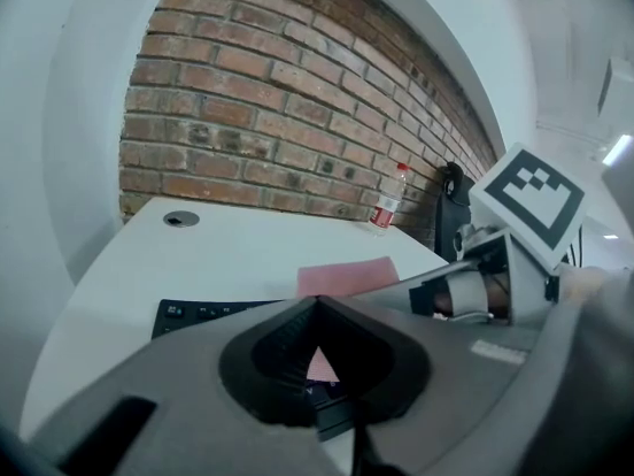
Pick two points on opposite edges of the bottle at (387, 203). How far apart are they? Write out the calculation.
True size ≈ 21.6 cm
Edge pixels: (374, 233), (406, 165)
Size in pixels = sqrt((406 - 374)^2 + (233 - 165)^2) = 75 px
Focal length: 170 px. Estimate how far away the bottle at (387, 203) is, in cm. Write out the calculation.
Distance = focal length * true size / size in pixels = 170 * 21.6 / 75 = 49.0 cm
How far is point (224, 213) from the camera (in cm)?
36.1
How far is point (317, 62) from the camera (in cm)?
34.1
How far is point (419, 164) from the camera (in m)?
0.622
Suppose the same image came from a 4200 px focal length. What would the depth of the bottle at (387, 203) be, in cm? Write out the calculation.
Distance = focal length * true size / size in pixels = 4200 * 21.6 / 75 = 1209.6 cm
